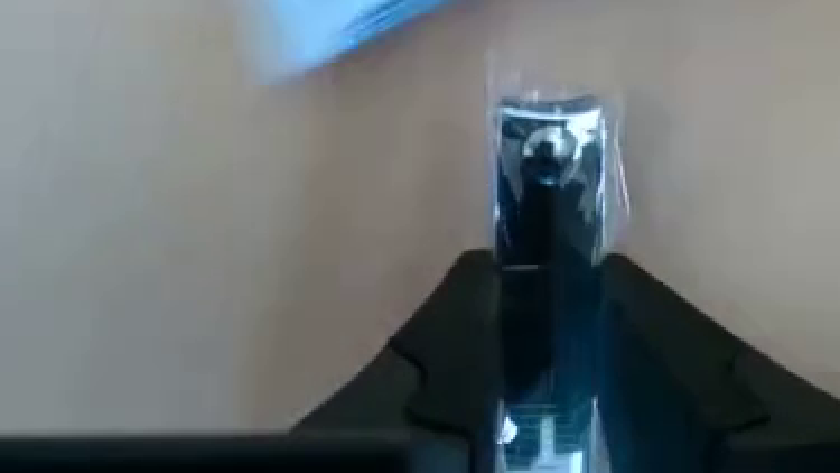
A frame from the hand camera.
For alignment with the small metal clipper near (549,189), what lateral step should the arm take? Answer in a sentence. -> The lateral shift required before the jaws line up with the small metal clipper near (549,189) is 2 mm to the left.
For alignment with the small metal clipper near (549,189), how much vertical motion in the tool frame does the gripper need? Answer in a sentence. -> The TCP, moving up or down in the tool frame to center on the small metal clipper near (549,189), needs to go 20 mm up.
